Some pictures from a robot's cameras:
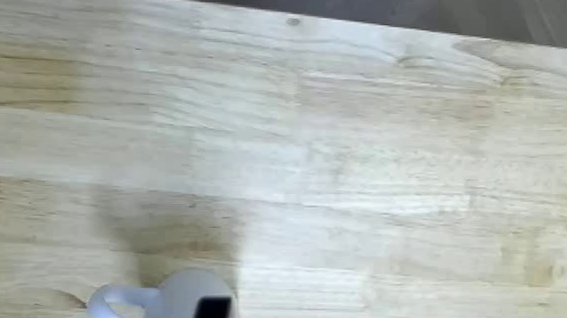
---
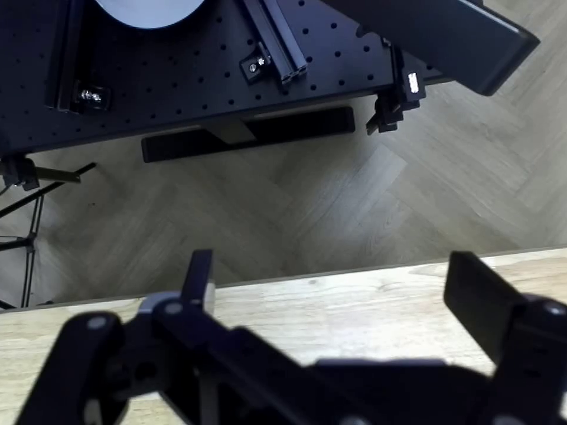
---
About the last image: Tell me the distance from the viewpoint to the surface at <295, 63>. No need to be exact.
I'd say 0.51 m.

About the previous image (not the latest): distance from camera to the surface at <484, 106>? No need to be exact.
I'd say 0.56 m.

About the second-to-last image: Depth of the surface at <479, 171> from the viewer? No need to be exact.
Roughly 0.57 m from the viewpoint.

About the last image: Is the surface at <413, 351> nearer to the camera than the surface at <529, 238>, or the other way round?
Looks like the surface at <413, 351>.

